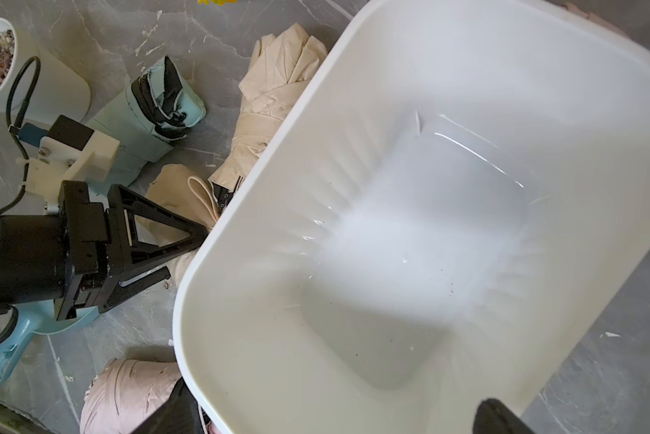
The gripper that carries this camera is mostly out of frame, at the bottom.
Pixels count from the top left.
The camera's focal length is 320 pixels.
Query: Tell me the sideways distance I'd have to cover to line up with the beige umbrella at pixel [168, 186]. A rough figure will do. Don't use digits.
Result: left: fifteen centimetres
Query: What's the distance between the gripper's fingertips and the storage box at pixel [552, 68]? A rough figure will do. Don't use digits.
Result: nineteen centimetres
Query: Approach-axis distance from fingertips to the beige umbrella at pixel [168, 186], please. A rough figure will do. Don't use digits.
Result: twenty-three centimetres
